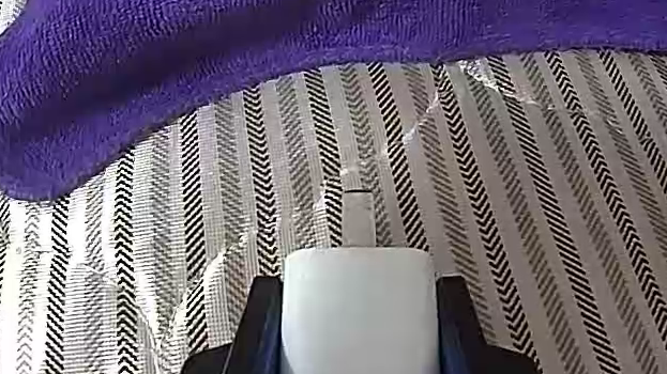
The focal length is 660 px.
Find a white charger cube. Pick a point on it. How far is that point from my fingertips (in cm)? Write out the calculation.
Where the fingertips would meet: at (354, 303), depth ≈ 13.1 cm
White charger cube: at (358, 371), depth ≈ 9.9 cm
Forward = object depth - fingertip depth = 9.9 - 13.1 = -3.2 cm
Right of the fingertips ≈ 0.1 cm
Down from the fingertips ≈ 0.3 cm
Total distance = √(forward² + right² + down²) = √((-3.2)² + 0.1² + 0.3²) = 3.2 cm
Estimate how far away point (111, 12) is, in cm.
13.3
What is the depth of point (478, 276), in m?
0.13
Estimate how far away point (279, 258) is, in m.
0.14
